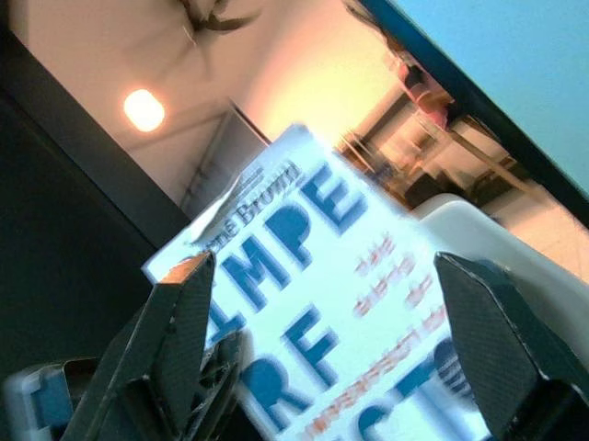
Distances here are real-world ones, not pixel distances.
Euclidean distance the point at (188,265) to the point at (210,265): 0.3 inches.
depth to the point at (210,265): 4.4 inches.
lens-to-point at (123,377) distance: 2.6 inches.
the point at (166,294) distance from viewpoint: 3.2 inches.
